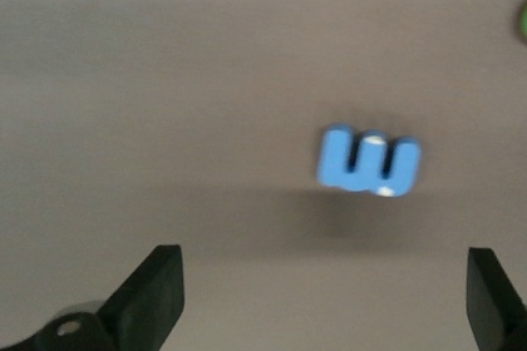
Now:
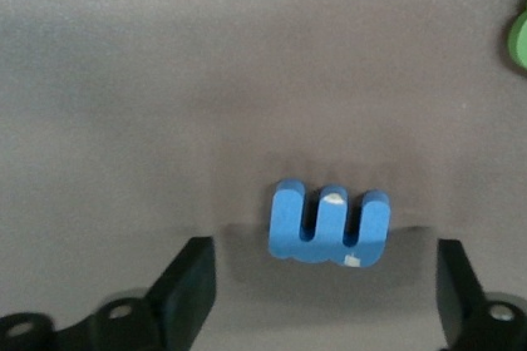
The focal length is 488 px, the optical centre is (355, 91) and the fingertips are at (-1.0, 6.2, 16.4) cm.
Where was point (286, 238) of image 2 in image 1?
[332, 170]
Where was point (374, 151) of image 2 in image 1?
[407, 104]
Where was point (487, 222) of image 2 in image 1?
[499, 167]
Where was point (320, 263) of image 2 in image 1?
[359, 192]
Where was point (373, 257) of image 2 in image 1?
[403, 189]
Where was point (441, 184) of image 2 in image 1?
[461, 134]
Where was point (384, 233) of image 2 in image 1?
[413, 170]
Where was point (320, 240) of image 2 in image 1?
[361, 173]
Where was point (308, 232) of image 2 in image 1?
[350, 166]
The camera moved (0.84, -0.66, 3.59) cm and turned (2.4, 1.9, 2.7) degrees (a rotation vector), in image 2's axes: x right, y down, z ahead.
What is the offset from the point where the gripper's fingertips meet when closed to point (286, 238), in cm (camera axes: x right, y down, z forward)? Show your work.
Same point in image 1: (332, 170)
Lens distortion: small
With the camera's turn undone = (332, 170) rotated by (-2.4, -1.9, -2.7) degrees = (320, 193)
Disparity in y = 193 − 238 = -45 px
Pixels from centre = 193 − 91 = 102 px
Depth = (focal length × move down − pixels from centre × move ahead) / disparity = (488 × (-0.66) − 102 × 3.59) / (-45) = (-322.08 − 366.18) / (-45) = -688.26 / (-45) = 15.3 cm
Right of the camera = (x − centre x) × depth / focal length = (286 − 355) × 15.3 / 488 = -2.2 cm
Down from the camera = (y − centre y) × depth / focal length = (238 − 91) × 15.3 / 488 = 4.6 cm
Offset = (right, down, depth) − fingertips = (-2.2, 4.6, 15.3) − (-1.0, 6.2, 16.4) = (-1.2, -1.6, -1.1) cm
Between the fingers? maybe
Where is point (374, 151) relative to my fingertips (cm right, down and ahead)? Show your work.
Same point in image 1: (407, 104)
Lens distortion: small
With the camera's turn undone = (407, 104) rotated by (-2.4, -1.9, -2.7) degrees = (392, 122)
Disparity in y = 122 − 151 = -29 px
Pixels from centre = 122 − 91 = 31 px
Depth = (focal length × move down − pixels from centre × move ahead) / disparity = (488 × (-0.66) − 31 × 3.59) / (-29) = (-322.08 − 111.29) / (-29) = -433.37 / (-29) = 14.9 cm
Right of the camera = (x − centre x) × depth / focal length = (374 − 355) × 14.9 / 488 = 0.6 cm
Down from the camera = (y − centre y) × depth / focal length = (151 − 91) × 14.9 / 488 = 1.8 cm
Offset = (right, down, depth) − fingertips = (0.6, 1.8, 14.9) − (-1.0, 6.2, 16.4) = (1.6, -4.4, -1.5) cm
Between the fingers? no
